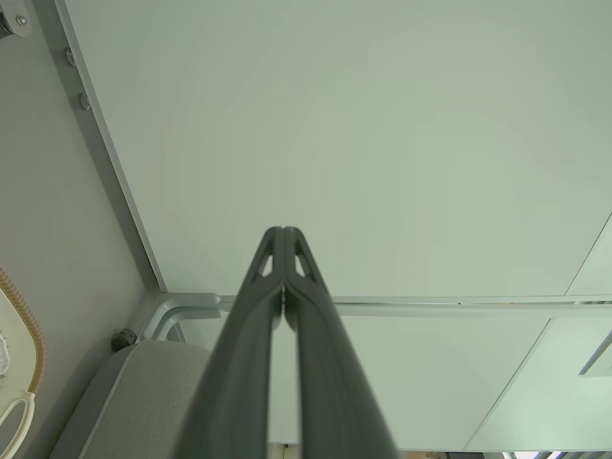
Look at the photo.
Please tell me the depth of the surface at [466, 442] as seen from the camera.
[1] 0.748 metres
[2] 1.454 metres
[2] 1.454 metres
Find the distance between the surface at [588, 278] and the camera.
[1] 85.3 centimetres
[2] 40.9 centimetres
[1] 85.3 centimetres
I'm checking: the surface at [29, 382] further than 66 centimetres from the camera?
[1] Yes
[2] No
[2] No
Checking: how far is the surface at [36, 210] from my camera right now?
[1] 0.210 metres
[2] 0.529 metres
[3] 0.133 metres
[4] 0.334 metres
[2] 0.529 metres
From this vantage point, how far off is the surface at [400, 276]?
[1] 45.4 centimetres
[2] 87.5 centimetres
[2] 87.5 centimetres
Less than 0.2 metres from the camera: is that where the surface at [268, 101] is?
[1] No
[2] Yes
[1] No
